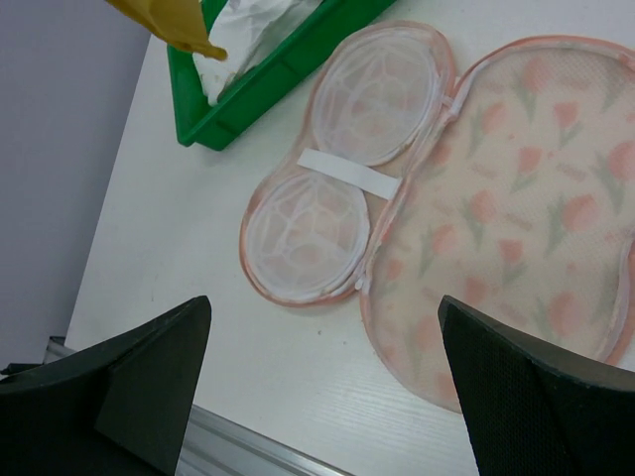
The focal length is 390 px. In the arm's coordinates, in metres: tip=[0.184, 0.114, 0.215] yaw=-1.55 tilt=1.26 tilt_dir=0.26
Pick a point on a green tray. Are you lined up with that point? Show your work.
Green tray: at (210, 126)
Spot straight below the gripper: (479, 331)
Gap right in the image ~ -0.302 m
Gap up in the image ~ 0.278 m
Image right, in the arm's axes = (cos(yaw), sin(yaw)) = (cos(-1.55), sin(-1.55)) = (0.021, -1.000)
Image up, in the arm's axes = (-sin(yaw), cos(yaw)) = (1.000, 0.021)
Move = gap right * image right + gap up * image up = -0.302 * (0.021, -1.000) + 0.278 * (1.000, 0.021) = (0.272, 0.308) m
Goal = tip + move = (0.184, 0.114) + (0.272, 0.308) = (0.456, 0.422) m
Length of the move = sqrt(0.272**2 + 0.308**2) = 0.411 m
Lined up (within 0.02 m)? 0.411 >= 0.02, so no
